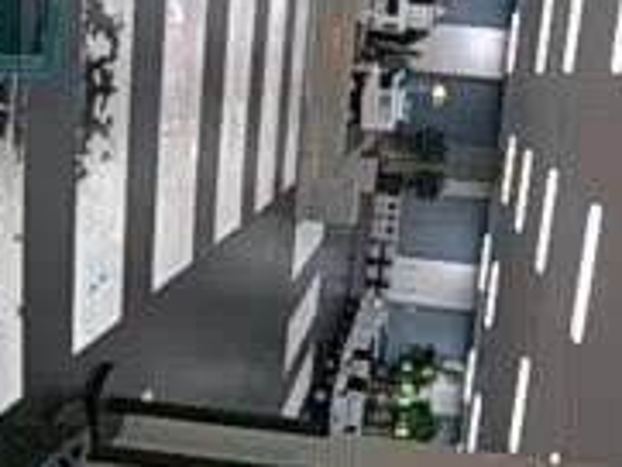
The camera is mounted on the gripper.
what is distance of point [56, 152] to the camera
2.38 m
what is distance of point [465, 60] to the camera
12.39 m
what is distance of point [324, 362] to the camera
9.84 m
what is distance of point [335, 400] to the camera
9.07 m
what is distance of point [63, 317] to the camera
2.57 m
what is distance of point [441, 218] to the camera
12.86 m
